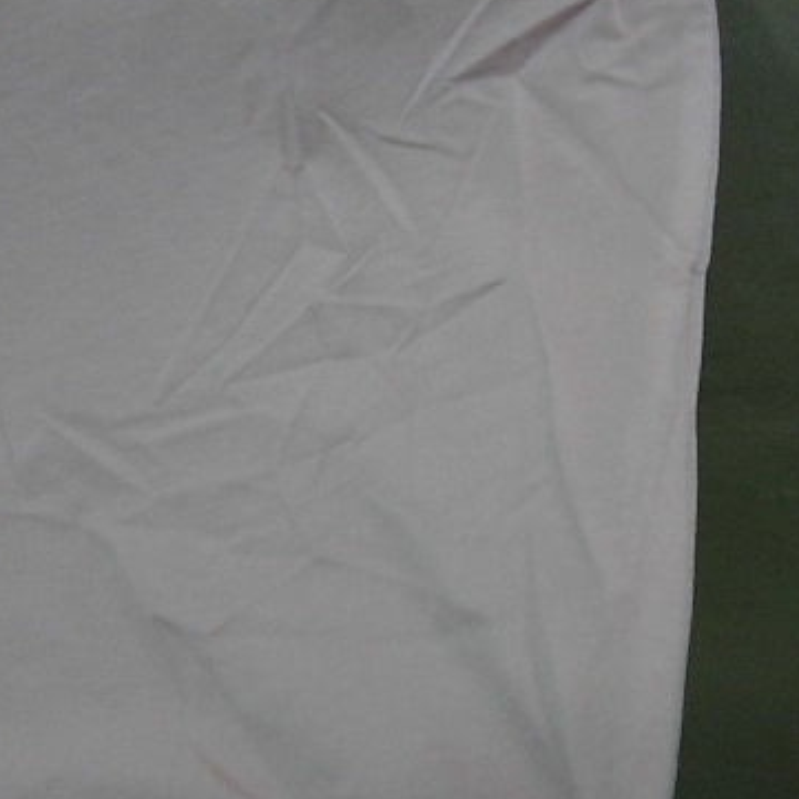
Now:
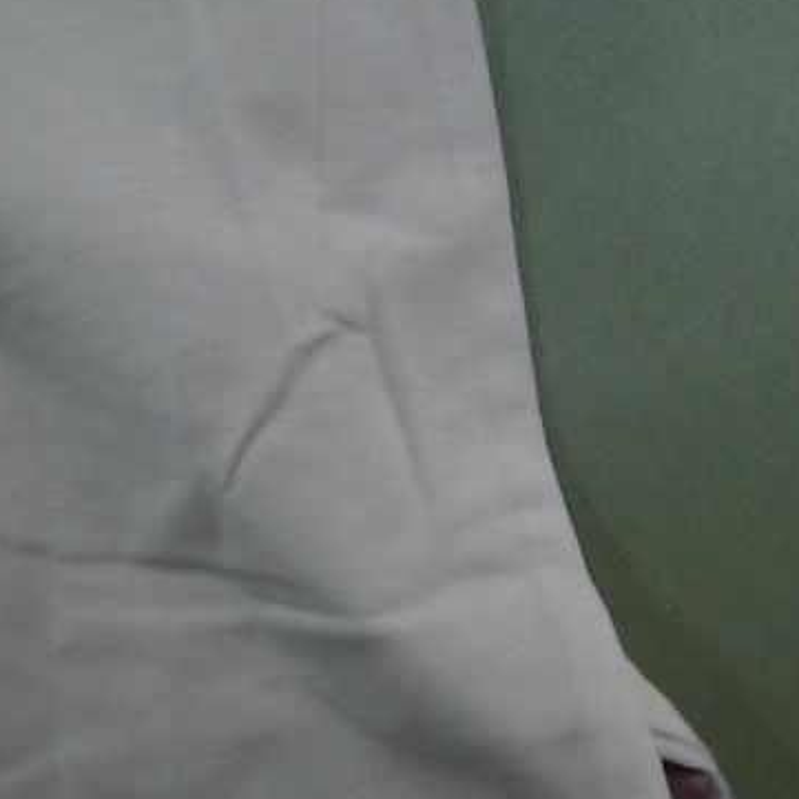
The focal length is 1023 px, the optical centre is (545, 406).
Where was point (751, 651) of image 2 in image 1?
out of view
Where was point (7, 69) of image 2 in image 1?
out of view
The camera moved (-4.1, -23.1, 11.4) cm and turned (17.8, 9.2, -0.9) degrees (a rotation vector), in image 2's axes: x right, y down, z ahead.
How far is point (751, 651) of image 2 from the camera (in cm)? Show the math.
Match in image 1: out of view, so can't triangulate
Depth by eye ≈ 15.9 cm
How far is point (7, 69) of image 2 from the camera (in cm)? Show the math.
Match in image 1: out of view, so can't triangulate
Depth by eye ≈ 17.2 cm
